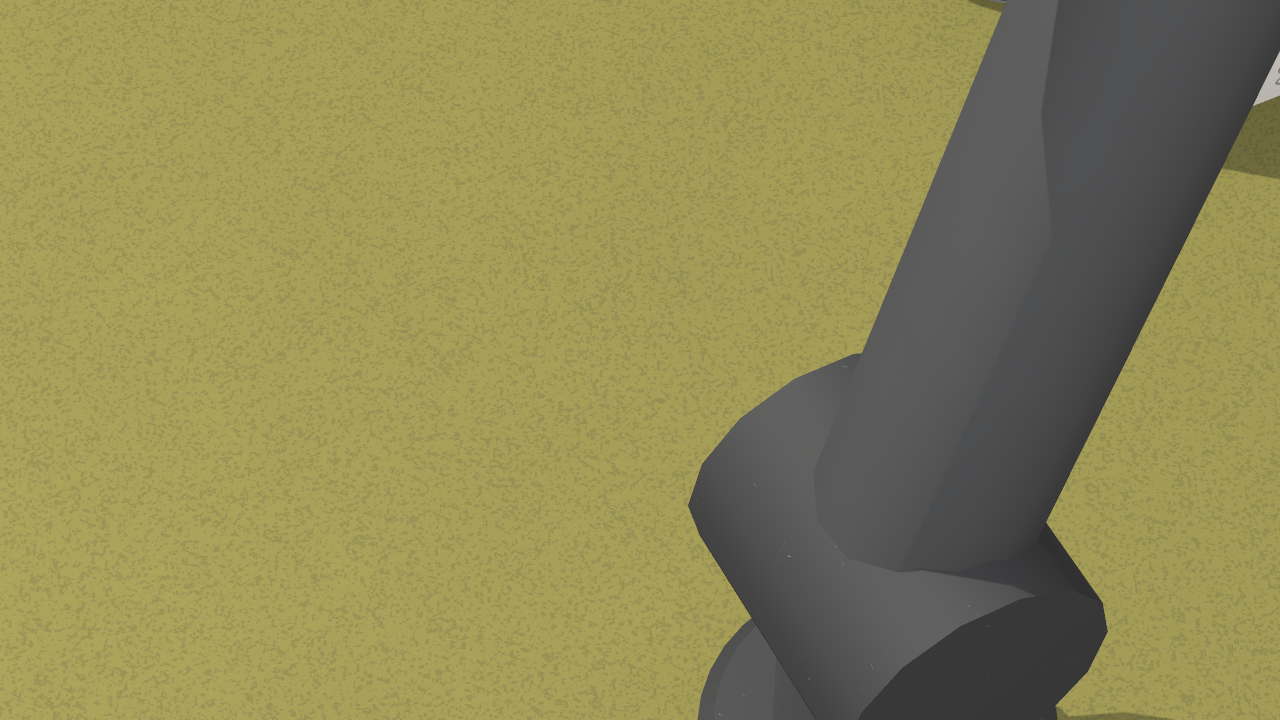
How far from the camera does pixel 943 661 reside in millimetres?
696

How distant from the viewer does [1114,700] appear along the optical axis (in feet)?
2.729

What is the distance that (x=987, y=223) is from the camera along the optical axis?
0.633 metres

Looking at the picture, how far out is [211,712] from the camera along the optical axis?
831mm

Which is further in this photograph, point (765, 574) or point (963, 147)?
point (765, 574)

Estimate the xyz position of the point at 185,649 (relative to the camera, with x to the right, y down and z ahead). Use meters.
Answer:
(-0.114, 0.073, 0.842)

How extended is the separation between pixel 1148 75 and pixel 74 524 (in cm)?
37.0

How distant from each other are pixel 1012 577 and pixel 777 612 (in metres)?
0.054

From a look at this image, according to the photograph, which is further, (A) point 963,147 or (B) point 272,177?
(B) point 272,177

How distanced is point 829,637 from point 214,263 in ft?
0.904

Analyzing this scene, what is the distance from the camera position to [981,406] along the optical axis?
0.660m

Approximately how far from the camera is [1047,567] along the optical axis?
70.3 cm

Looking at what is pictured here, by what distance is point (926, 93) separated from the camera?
94.9 centimetres

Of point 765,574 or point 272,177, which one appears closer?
point 765,574

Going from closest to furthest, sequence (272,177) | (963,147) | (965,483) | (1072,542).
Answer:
(963,147)
(965,483)
(1072,542)
(272,177)

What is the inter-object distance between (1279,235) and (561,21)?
0.214 metres

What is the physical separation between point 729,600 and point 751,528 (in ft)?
0.428

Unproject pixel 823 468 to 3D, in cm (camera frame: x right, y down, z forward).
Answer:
(3.9, 2.3, 70.8)

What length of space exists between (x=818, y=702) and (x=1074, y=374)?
10.2 centimetres

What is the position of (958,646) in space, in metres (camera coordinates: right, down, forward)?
(0.066, 0.060, 0.695)

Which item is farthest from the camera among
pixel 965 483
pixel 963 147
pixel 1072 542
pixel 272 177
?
pixel 272 177

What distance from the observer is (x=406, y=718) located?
2.723 feet

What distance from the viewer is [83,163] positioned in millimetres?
935
